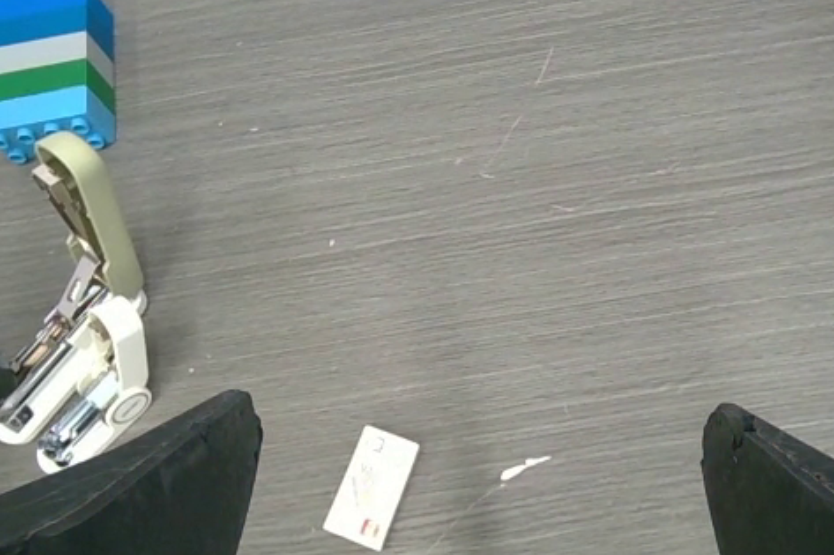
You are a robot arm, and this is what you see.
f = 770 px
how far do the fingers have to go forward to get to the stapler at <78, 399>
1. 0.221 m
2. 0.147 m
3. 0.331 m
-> 2
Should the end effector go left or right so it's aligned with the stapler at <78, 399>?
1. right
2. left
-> 2
